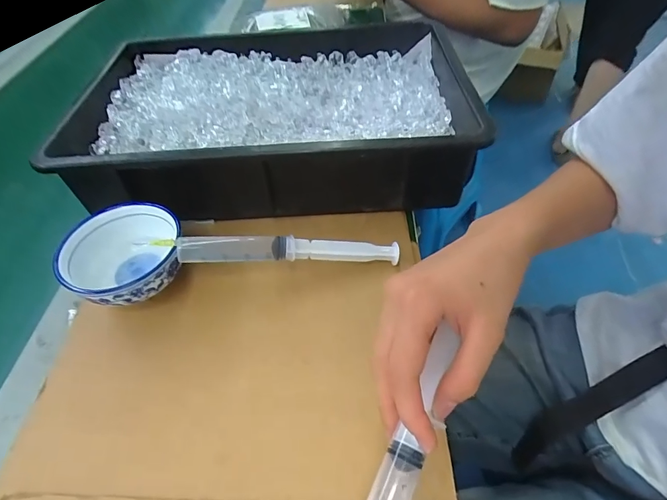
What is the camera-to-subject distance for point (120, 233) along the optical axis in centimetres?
37.8

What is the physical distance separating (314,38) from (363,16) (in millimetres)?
368

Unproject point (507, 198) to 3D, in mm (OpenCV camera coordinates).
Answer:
(843, -252, 1941)

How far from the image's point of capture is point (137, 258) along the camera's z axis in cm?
37.3

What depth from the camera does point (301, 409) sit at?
295 millimetres

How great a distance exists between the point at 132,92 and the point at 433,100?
357 mm

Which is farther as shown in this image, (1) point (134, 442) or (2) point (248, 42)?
(2) point (248, 42)

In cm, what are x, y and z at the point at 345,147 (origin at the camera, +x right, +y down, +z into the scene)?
(1.0, -8.9, 34.6)

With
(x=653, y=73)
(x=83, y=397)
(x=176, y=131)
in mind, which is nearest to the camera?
(x=653, y=73)

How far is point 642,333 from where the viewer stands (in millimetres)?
384

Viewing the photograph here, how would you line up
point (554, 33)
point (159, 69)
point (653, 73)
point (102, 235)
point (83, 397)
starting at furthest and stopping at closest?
1. point (554, 33)
2. point (159, 69)
3. point (102, 235)
4. point (83, 397)
5. point (653, 73)

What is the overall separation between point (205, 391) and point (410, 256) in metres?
0.213

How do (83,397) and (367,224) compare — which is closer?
(83,397)

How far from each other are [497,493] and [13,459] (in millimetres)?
399

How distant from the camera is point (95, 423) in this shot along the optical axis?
29.2 centimetres

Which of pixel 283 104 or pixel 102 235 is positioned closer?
pixel 102 235

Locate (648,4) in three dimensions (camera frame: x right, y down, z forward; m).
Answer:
(0.964, -0.751, 1.223)

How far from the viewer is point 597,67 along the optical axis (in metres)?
1.372

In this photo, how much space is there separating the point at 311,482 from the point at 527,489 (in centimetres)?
24.6

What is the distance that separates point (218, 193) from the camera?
1.293 ft

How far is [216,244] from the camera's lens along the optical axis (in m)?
0.328

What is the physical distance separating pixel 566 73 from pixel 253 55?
5.849 ft

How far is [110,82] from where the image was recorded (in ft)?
1.602
